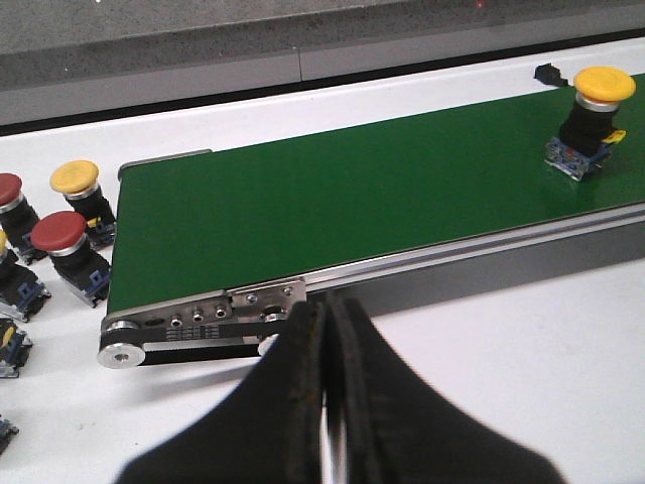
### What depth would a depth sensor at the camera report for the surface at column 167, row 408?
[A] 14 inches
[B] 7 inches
A

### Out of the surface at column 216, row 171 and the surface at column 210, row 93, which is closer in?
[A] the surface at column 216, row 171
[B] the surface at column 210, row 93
A

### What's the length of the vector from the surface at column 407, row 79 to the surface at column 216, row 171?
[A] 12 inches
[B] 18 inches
A

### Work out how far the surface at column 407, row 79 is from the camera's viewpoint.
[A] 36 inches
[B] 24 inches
B

